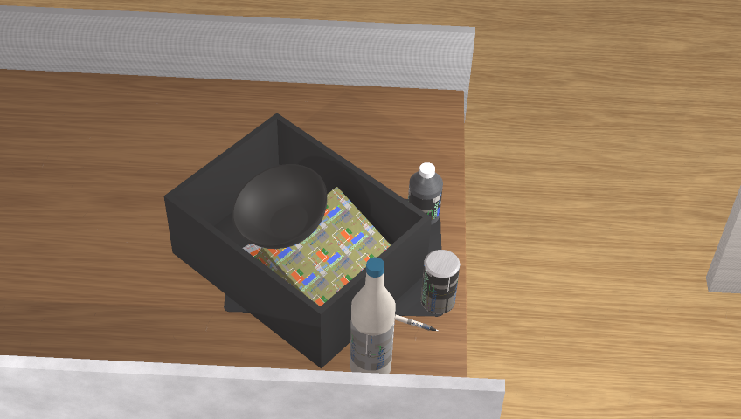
How far is pixel (381, 186) to the bottle located at (426, 190) in m? Use a full sentence.
The segment joining pixel (381, 186) and the bottle located at (426, 190) has a length of 0.12 metres.
Are the camera and pixel (53, 363) less than 4 metres apart? Reply YES or NO.
YES
How far into the scene is pixel (228, 177), counting from the camera in m? Use a full sentence.
Measured from the camera, pixel (228, 177) is 2.42 metres away.
camera to the pen located at (414, 323) distance pls
(Unit: m) Use a full sentence.
In camera coordinates, the pen located at (414, 323) has a depth of 2.33 metres.
I'd like to know the distance between the pen located at (414, 323) and the box located at (328, 251). (Unit: m) Use a full sentence.
The straight-line distance between the pen located at (414, 323) and the box located at (328, 251) is 0.21 metres.
What is the distance between the camera and the box located at (328, 251) in m? Use a full sentence.
The box located at (328, 251) lies at roughly 2.33 metres from the camera.
Work out how far pixel (654, 95) is from the camera's viewpoint. (Unit: m) Use a full sentence.
The photo places pixel (654, 95) at a depth of 3.72 metres.
